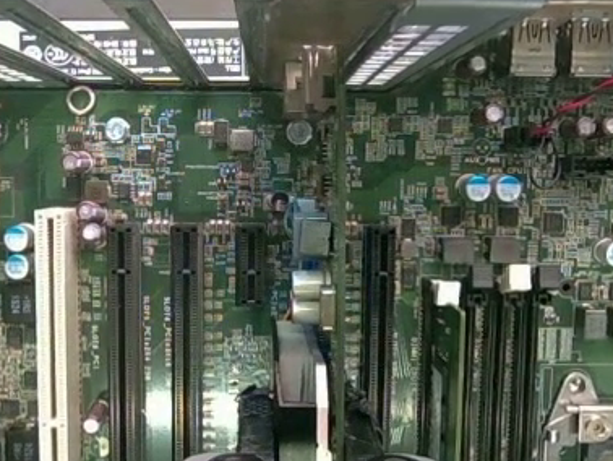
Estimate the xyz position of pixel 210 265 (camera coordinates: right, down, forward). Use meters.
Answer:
(-0.032, 0.011, 0.207)

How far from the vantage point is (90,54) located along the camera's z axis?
14.9 cm

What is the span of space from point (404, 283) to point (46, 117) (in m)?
0.127

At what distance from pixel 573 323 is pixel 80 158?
0.169 meters

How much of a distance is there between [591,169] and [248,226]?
0.109 meters

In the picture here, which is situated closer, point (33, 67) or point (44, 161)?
point (33, 67)

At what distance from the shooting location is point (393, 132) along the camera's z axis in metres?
0.207

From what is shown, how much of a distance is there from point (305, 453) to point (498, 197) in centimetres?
11.2

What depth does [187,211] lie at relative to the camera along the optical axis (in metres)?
0.205

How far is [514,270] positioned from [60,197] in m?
0.143

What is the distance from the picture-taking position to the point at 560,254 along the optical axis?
0.213 metres

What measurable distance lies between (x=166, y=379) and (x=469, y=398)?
0.329 feet

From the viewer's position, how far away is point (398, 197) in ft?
0.684

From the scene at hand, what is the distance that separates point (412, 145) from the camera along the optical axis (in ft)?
0.680

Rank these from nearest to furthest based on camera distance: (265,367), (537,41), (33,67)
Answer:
(33,67) → (537,41) → (265,367)

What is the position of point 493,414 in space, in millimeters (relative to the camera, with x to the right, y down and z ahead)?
(61, 61, 216)

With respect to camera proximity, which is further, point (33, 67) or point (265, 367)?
point (265, 367)

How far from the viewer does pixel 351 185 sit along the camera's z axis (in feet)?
0.679

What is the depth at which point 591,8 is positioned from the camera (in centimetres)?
17.8

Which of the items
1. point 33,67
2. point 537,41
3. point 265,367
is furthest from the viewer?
point 265,367

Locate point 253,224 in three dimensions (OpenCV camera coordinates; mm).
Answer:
(-17, -2, 206)

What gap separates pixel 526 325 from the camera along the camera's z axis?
213mm

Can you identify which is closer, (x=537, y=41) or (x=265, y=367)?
(x=537, y=41)
